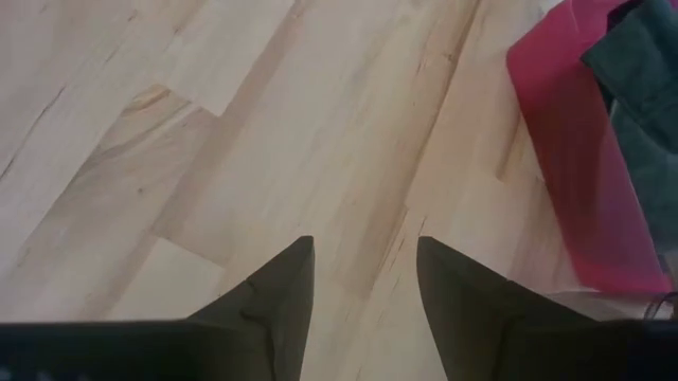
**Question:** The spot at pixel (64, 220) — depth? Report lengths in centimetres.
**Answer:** Approx. 17.7 cm

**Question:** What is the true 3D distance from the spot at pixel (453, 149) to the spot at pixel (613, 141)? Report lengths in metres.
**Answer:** Approx. 0.114 m

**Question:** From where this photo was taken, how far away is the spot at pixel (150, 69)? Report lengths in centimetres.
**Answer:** Approx. 20.4 cm

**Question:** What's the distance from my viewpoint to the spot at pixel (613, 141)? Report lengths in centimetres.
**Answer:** Approx. 25.3 cm

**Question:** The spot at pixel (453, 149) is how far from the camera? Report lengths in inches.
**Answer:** Approx. 11.0 in

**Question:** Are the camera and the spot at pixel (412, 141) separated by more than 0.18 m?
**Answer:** Yes

